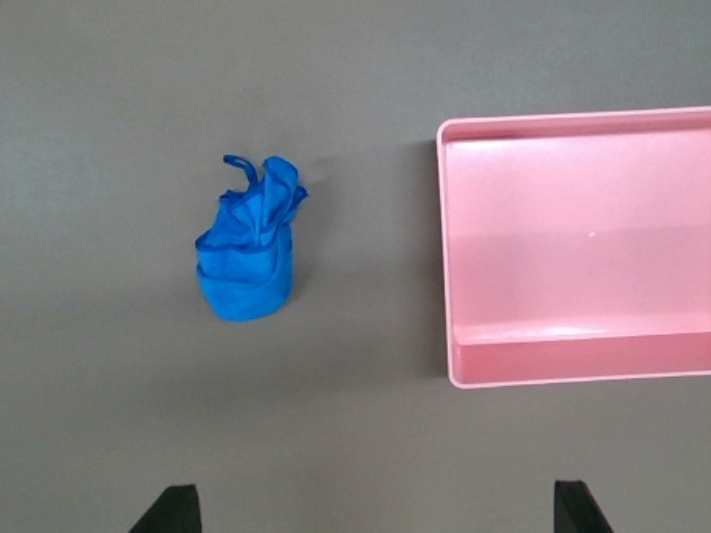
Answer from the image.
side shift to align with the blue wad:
0.15 meters left
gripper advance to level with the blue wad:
0.41 meters
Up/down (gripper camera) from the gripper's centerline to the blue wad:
up
